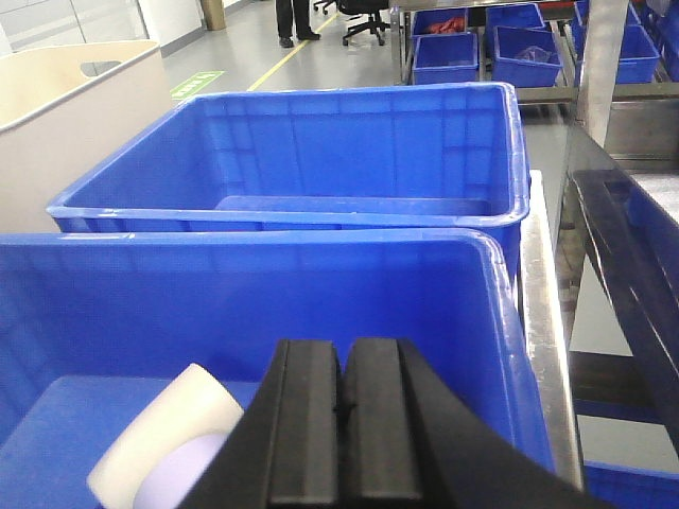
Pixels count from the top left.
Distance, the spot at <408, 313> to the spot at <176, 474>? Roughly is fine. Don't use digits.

nineteen centimetres

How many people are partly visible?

One person is partly visible, at the top of the photo.

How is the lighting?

Bright and indoors.

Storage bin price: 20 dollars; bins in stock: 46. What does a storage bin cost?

20 dollars

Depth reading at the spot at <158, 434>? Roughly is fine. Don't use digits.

thirty-six centimetres

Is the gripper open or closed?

The gripper looks closed, with its dark fingers together.

